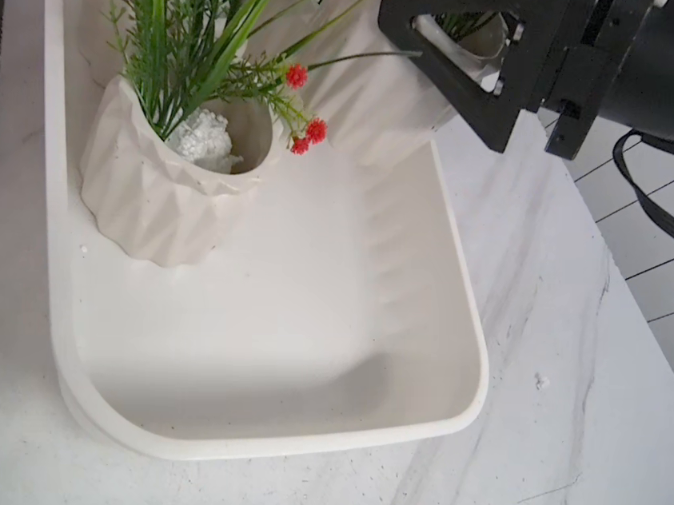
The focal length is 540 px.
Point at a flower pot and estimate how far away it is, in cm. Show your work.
Position in the image: (162, 204)
Opposite edges: (81, 159), (255, 193)
Size in the image = sqrt((255 - 81)^2 + (193 - 159)^2) = 177 px
Actual size ≈ 9.3 cm
Depth = focal length * actual size / size in the image = 540 * 9.3 / 177 = 28.4 cm
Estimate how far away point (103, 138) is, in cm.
25.9
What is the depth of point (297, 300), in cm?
35.6
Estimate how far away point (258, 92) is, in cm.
25.8
